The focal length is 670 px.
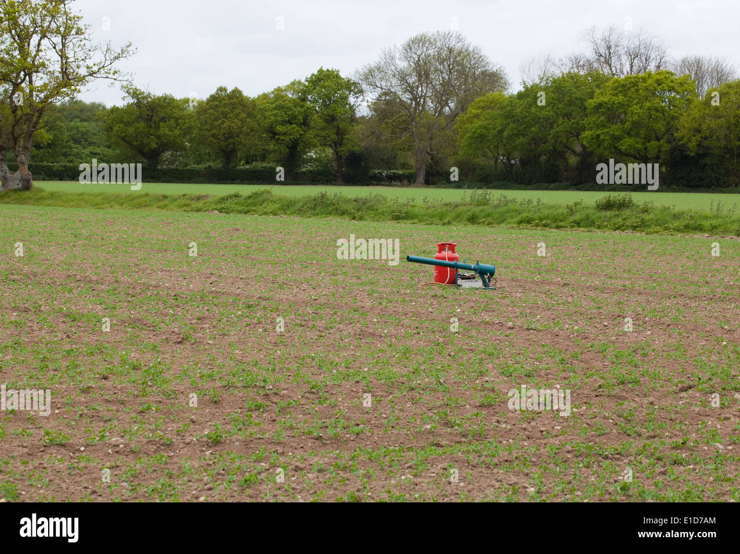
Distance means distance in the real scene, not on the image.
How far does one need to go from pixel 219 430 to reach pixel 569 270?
1144 centimetres

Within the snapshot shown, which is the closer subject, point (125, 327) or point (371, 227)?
point (125, 327)

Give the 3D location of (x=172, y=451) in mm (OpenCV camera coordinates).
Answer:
(-1748, 1546, 5956)

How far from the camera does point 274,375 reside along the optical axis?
26.5 ft

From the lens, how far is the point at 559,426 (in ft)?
21.9

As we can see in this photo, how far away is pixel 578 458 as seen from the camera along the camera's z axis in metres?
5.94

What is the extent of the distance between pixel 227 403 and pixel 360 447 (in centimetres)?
181

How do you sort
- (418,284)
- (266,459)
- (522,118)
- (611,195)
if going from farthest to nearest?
1. (522,118)
2. (611,195)
3. (418,284)
4. (266,459)

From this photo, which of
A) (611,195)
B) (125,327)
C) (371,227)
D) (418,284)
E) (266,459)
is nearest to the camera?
(266,459)

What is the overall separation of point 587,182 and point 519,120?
9679 millimetres

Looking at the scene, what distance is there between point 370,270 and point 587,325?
631 centimetres

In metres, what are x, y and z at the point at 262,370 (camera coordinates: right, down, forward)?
(-1.32, 1.14, 8.26)

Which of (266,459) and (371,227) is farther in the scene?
(371,227)

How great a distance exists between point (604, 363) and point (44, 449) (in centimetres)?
647

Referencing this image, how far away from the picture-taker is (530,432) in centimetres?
649

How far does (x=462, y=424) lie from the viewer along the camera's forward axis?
666 centimetres

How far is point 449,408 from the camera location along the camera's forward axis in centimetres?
705

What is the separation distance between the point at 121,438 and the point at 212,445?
873 mm

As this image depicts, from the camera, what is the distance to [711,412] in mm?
7046

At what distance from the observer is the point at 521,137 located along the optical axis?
2839 inches

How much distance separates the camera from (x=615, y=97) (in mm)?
66699

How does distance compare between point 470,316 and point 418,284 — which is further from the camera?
point 418,284

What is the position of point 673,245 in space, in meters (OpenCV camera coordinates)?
(9.42, -0.98, 20.98)
